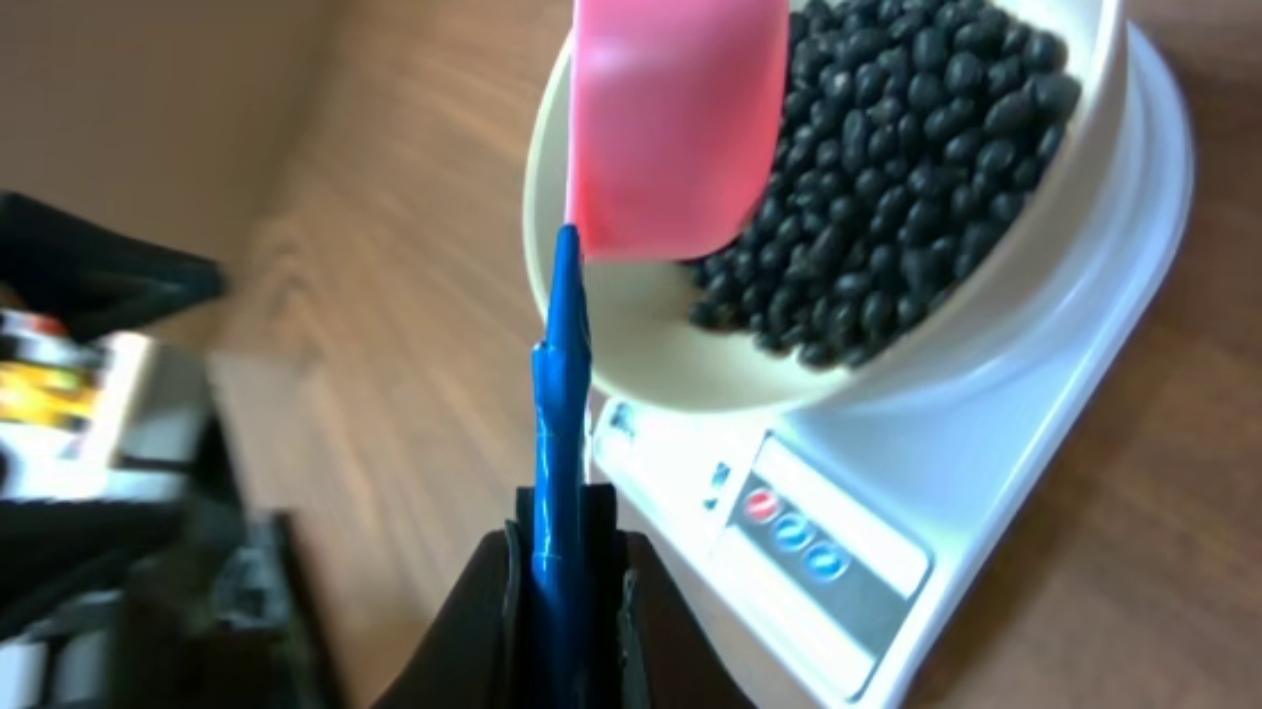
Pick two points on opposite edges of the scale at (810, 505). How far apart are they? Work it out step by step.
Actual span ≈ 17.1 cm
Opposite edges: (710, 584), (1173, 251)
Apparent span = √((1173 − 710)² + (584 − 251)²) = 570 px
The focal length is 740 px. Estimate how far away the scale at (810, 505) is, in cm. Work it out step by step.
Distance = focal length × actual span / apparent span = 740 × 17.1 / 570 = 22.2 cm
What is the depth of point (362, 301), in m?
0.597
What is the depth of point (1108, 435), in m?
0.196
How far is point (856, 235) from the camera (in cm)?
20.7
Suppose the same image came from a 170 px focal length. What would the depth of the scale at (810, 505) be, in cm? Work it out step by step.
Distance = focal length × actual span / apparent span = 170 × 17.1 / 570 = 5.1 cm
